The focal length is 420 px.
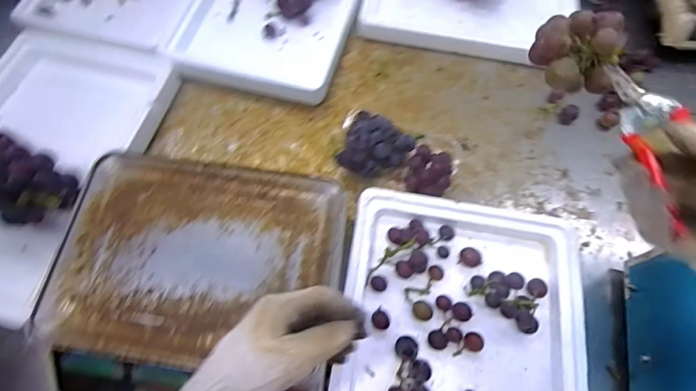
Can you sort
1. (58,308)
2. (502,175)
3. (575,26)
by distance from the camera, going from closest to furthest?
(575,26) → (58,308) → (502,175)

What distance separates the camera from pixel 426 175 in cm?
61.2

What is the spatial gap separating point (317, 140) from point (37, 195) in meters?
0.415

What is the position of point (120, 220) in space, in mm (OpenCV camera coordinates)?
(-289, 31, 532)

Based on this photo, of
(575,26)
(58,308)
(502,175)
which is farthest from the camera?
(502,175)

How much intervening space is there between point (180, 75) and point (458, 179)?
503 millimetres

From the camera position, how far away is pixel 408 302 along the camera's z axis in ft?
1.909

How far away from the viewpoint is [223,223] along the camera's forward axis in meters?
0.530

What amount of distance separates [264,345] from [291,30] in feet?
2.066

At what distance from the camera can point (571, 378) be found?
526mm

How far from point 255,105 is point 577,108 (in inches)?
21.46

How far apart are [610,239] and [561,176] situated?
0.115 m

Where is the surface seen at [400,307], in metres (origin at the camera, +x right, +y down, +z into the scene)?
(0.069, 0.149, 0.578)

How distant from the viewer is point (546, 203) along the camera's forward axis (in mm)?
667

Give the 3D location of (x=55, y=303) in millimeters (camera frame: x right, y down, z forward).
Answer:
(-342, 126, 491)

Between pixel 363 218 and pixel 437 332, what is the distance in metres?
0.176

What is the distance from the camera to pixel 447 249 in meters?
0.594

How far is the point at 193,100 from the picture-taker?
0.735 meters

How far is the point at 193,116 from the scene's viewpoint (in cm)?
72.4

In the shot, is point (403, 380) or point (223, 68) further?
point (223, 68)

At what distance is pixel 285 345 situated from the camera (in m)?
0.311

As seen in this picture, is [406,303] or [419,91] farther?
[419,91]

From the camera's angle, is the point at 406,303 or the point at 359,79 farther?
the point at 359,79
